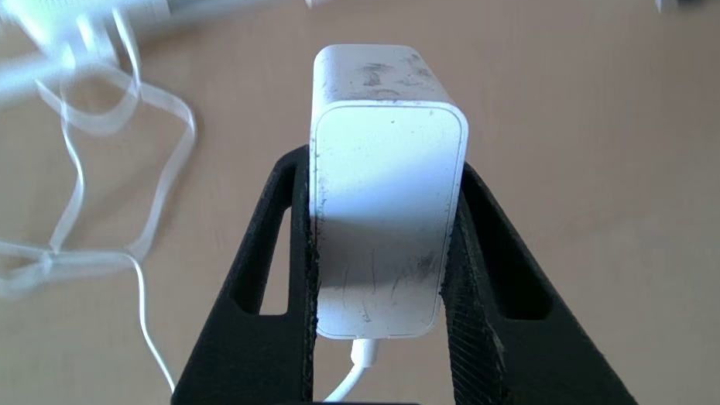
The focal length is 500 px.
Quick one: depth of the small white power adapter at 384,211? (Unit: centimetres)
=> 10.1 centimetres
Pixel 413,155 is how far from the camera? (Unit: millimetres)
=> 95 millimetres
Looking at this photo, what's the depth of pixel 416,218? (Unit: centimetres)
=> 10.2 centimetres
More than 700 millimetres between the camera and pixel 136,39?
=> no
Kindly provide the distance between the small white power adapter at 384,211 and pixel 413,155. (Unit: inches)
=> 0.5 inches
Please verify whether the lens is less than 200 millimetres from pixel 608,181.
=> no
